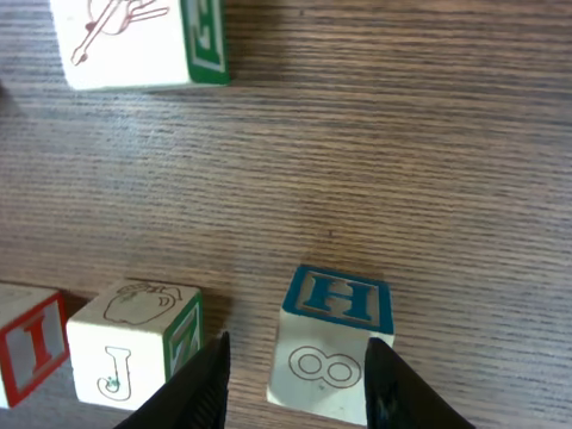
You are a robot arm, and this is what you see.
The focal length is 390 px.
Q: lateral offset of the blue-H cube seen at (329, 346) from the end effector's fingertips. 0.009 m right.
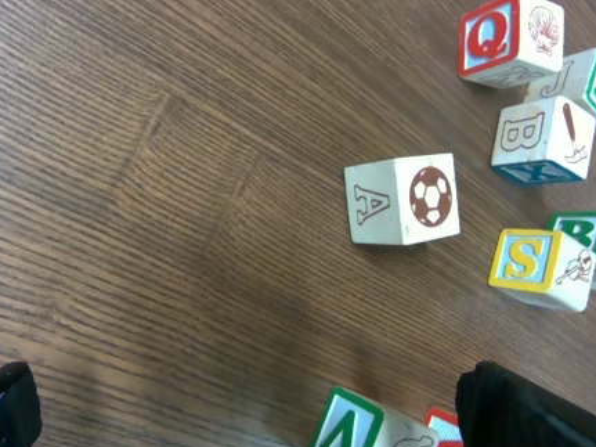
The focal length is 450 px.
Q: lateral offset of the cube from the end effector's fingertips. 0.051 m right.
